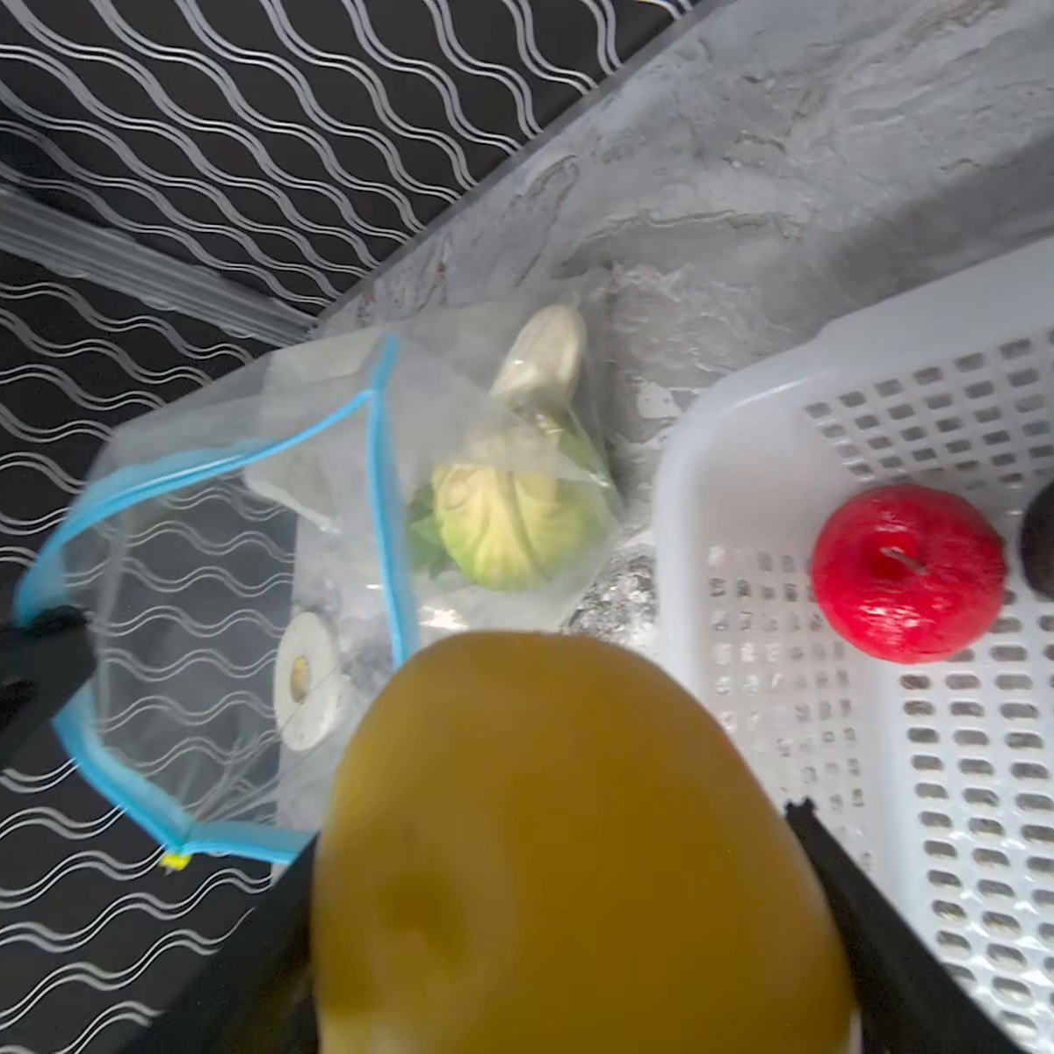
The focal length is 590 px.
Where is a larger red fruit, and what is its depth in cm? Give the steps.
Pixel: (909, 561)
Endpoints: (898, 662), (918, 487)
Size in pixels = sqrt((918 - 898)**2 + (662 - 487)**2) = 176 px
Physical size ~ 5.6 cm
Distance from the camera = focal length * physical size / size in pixels = 590 * 5.6 / 176 = 18.8 cm
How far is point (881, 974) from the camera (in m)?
0.073
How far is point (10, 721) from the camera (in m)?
0.151
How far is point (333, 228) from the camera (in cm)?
60.3
